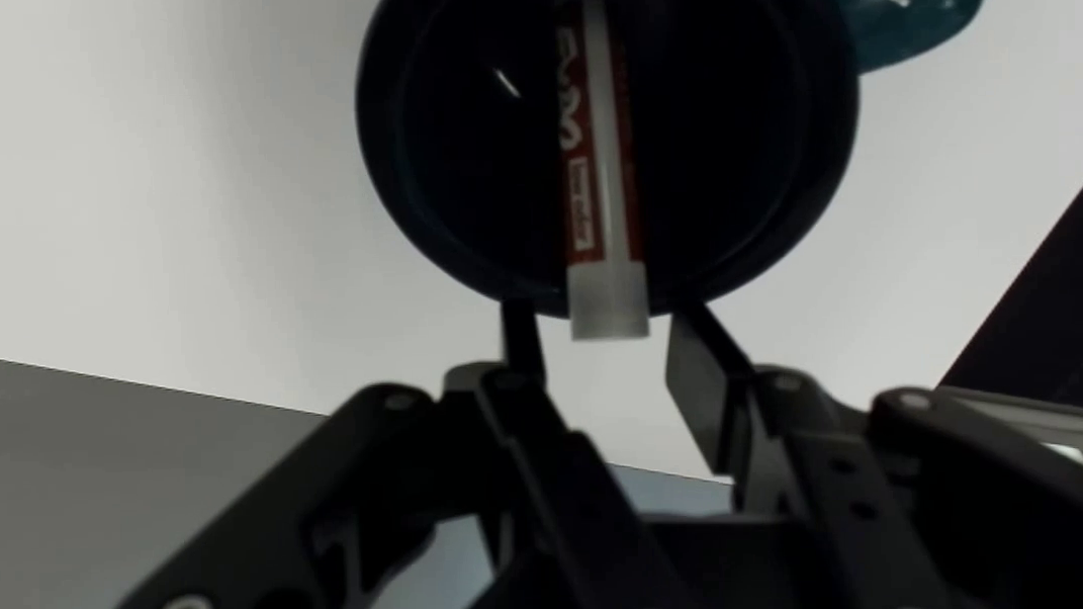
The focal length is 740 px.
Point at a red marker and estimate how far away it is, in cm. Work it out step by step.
Location: (605, 133)
Edge pixels: (562, 155), (631, 152)
Span in pixels = sqrt((631 - 562)^2 + (155 - 152)^2) = 69 px
True span: about 1.6 cm
Distance = focal length * true span / span in pixels = 740 * 1.6 / 69 = 17.2 cm
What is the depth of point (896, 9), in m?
0.142
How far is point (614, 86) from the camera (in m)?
0.173
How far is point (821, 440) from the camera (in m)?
0.103
